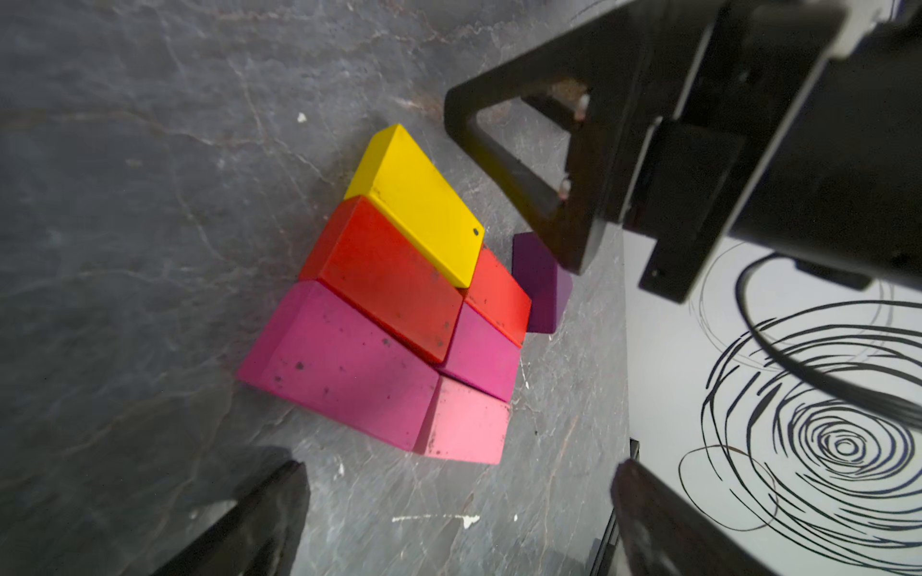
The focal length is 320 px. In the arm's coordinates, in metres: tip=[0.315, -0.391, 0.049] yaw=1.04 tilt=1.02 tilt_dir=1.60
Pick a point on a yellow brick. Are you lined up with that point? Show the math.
Yellow brick: pixel (418, 204)
Spot straight below the gripper: (398, 449)
Offset right in the picture ≈ 0.010 m
Offset up in the picture ≈ 0.081 m
Picture right, in the arm's axes = (cos(yaw), sin(yaw)) = (cos(1.04), sin(1.04)) = (0.506, 0.862)
Picture up, in the arm's axes = (-sin(yaw), cos(yaw)) = (-0.862, 0.506)
Move = offset right × picture right + offset up × picture up = 0.010 × (0.506, 0.862) + 0.081 × (-0.862, 0.506) = (-0.065, 0.050) m
Goal = tip + move = (0.315, -0.391) + (-0.065, 0.050) = (0.250, -0.341) m
Distance to move = √((-0.065)² + 0.050²) = 0.082 m
Lined up (within 0.02 m)? 0.082 ≥ 0.02, so no
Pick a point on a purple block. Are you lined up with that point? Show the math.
Purple block: pixel (541, 283)
Spot straight below the gripper: (398, 449)
Offset right in the picture ≈ 0.105 m
Offset up in the picture ≈ 0.056 m
Picture right, in the arm's axes = (cos(yaw), sin(yaw)) = (cos(1.04), sin(1.04)) = (0.506, 0.862)
Picture up, in the arm's axes = (-sin(yaw), cos(yaw)) = (-0.862, 0.506)
Move = offset right × picture right + offset up × picture up = 0.105 × (0.506, 0.862) + 0.056 × (-0.862, 0.506) = (0.005, 0.119) m
Goal = tip + move = (0.315, -0.391) + (0.005, 0.119) = (0.320, -0.272) m
Distance to move = √(0.005² + 0.119²) = 0.119 m
Lined up (within 0.02 m)? 0.119 ≥ 0.02, so no
